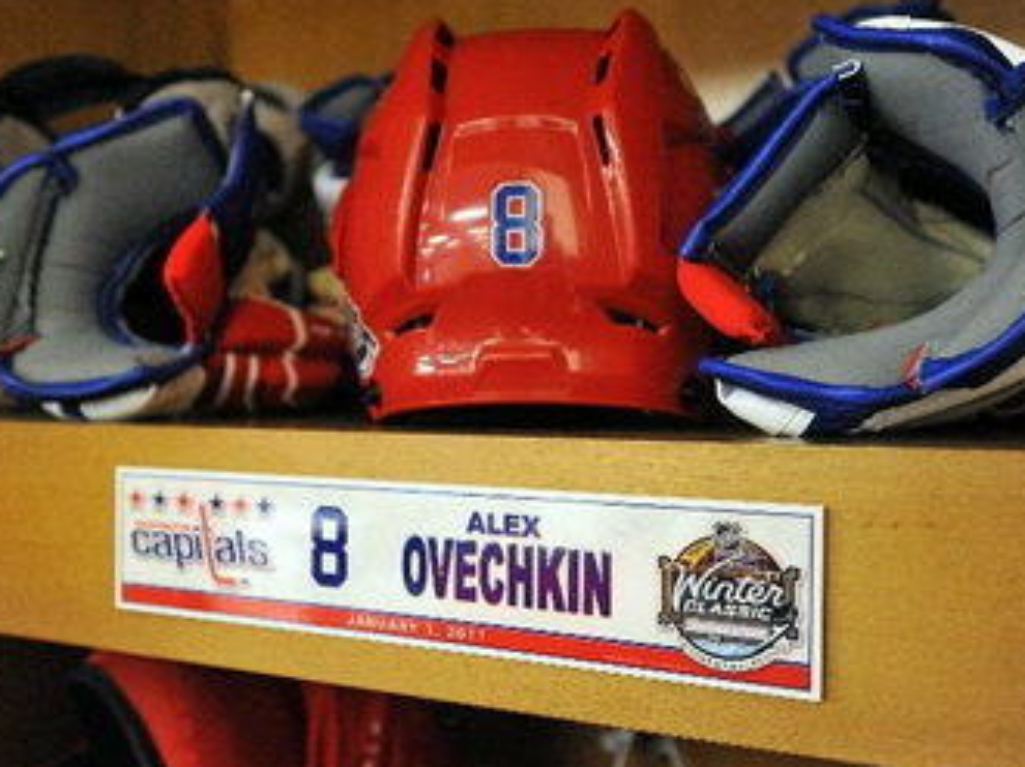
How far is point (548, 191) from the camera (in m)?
0.547
